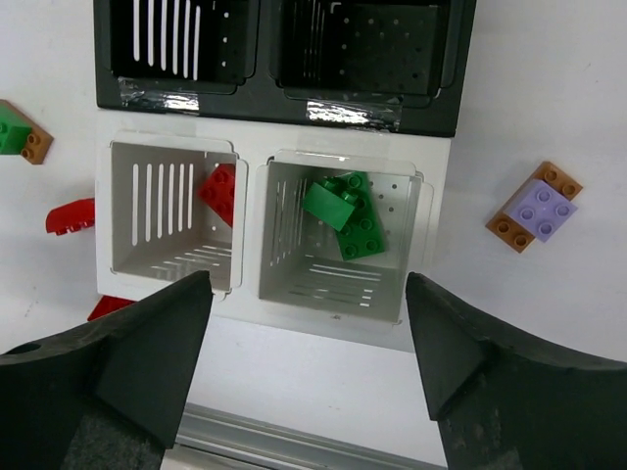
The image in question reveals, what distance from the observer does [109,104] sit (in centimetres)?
20.4

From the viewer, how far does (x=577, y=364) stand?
0.062m

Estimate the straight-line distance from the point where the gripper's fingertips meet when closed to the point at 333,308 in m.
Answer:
0.059

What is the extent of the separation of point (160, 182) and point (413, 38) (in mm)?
197

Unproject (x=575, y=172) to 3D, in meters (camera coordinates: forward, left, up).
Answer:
(0.280, -0.186, 0.044)

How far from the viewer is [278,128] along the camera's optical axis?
188 mm

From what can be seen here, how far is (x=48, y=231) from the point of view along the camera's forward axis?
34.5 cm

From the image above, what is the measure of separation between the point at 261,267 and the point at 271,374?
0.646ft

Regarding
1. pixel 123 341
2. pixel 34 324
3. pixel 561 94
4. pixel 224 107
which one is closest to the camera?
pixel 123 341

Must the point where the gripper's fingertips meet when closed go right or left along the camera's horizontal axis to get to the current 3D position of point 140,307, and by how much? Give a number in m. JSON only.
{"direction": "left", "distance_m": 0.043}

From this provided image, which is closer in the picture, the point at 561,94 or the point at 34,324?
the point at 561,94

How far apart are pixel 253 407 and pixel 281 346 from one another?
0.075 meters

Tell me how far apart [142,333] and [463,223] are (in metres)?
0.261

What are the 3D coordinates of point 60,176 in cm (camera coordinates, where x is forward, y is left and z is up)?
(36.9, 25.4, 5.4)

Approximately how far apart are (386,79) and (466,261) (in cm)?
15.3

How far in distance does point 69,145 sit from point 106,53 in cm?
20.7

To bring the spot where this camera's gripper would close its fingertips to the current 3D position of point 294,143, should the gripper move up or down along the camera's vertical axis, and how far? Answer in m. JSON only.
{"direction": "up", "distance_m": 0.062}

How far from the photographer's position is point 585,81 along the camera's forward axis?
0.881 feet

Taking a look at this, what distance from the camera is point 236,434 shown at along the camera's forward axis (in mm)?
388

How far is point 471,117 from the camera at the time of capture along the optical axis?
0.944 ft

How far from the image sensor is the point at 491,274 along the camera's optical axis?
30.5cm

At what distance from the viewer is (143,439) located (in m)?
0.097

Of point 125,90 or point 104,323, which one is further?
point 125,90

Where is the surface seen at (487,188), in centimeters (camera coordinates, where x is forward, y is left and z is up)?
(29.4, -12.7, 3.4)

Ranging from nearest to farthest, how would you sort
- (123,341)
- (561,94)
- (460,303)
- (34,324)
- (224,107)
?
(123,341)
(460,303)
(224,107)
(561,94)
(34,324)

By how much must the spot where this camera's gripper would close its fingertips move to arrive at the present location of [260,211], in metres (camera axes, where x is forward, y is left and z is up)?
(0.047, 0.026, 0.030)

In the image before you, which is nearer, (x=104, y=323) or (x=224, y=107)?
(x=104, y=323)
